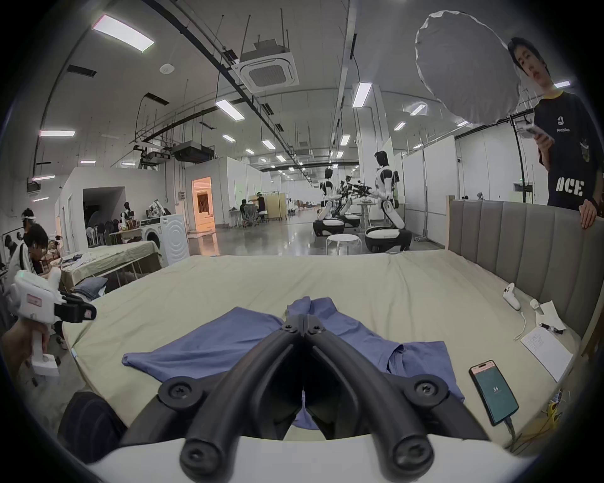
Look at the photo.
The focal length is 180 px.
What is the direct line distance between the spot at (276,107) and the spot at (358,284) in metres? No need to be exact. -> Roughly 8.2 m.
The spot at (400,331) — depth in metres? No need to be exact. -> Roughly 0.4 m.
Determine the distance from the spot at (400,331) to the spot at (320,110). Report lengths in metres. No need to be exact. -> Roughly 8.4 m.
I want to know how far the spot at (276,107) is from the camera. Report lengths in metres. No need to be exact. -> Roughly 6.2 m.
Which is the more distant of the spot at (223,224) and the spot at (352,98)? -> The spot at (223,224).
